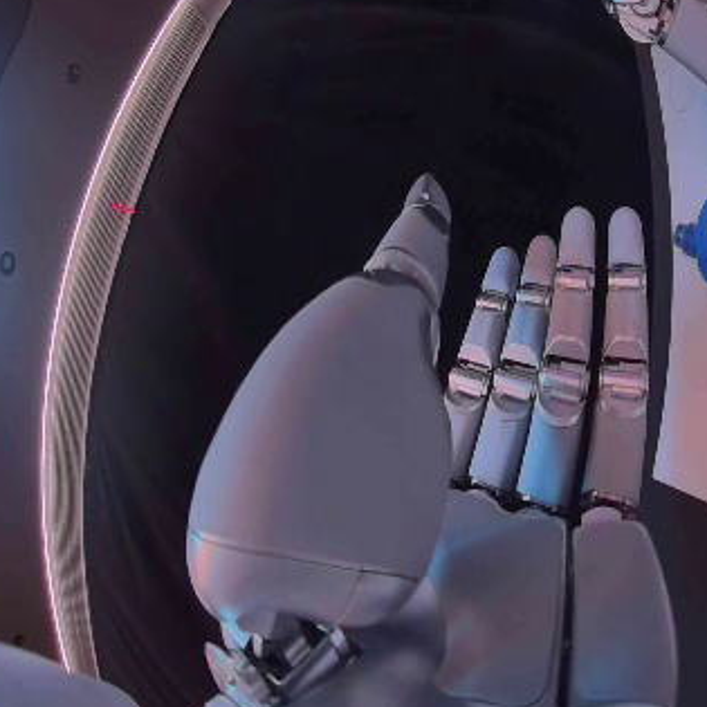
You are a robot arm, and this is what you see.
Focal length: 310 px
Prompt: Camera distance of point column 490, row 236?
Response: Maybe 48.3 centimetres.

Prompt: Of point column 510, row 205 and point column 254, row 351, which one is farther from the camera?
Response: Point column 254, row 351, it's more distant.

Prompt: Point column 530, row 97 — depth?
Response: Point column 530, row 97 sits about 47.2 centimetres away.

